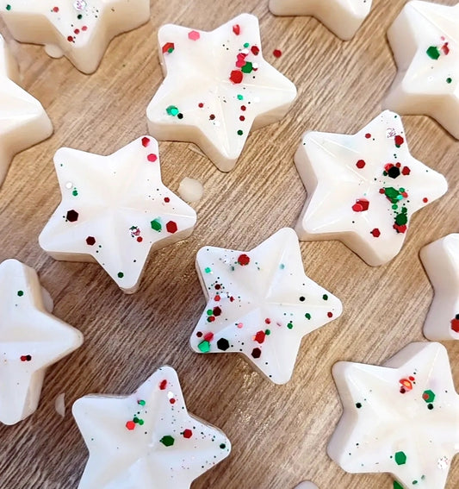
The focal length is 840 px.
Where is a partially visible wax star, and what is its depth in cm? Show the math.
Location: (217, 88)
Edge pixels: (196, 143), (245, 14)
Span in pixels = sqrt((245 - 196)**2 + (143 - 14)**2) = 138 px
Physical span ~ 3.4 cm
Distance from the camera = focal length * physical span / span in pixels = 840 * 3.4 / 138 = 20.7 cm
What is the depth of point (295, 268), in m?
0.20
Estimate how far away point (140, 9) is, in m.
0.21
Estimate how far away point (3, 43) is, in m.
0.20
